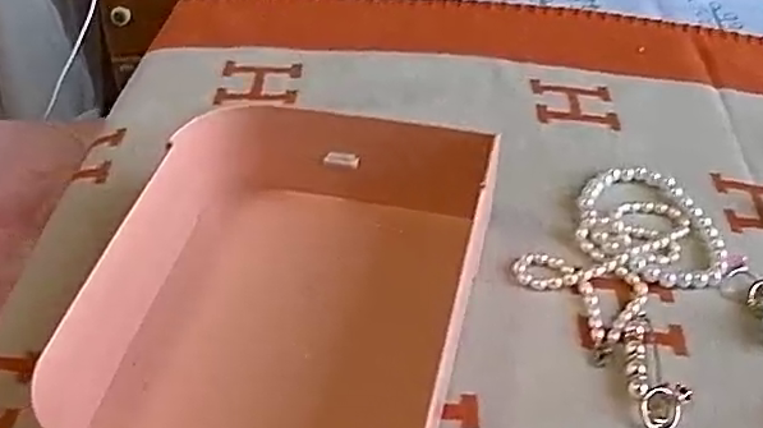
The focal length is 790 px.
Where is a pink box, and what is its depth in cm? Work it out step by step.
Location: (244, 368)
Endpoints: (87, 278), (451, 365)
Size in pixels = √((451 - 87)² + (365 - 278)²) = 374 px
Physical size ≈ 13.9 cm
Depth = focal length · physical size / size in pixels = 790 · 13.9 / 374 = 29.4 cm
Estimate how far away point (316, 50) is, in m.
0.447
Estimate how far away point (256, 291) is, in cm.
32.4
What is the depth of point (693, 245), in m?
0.337
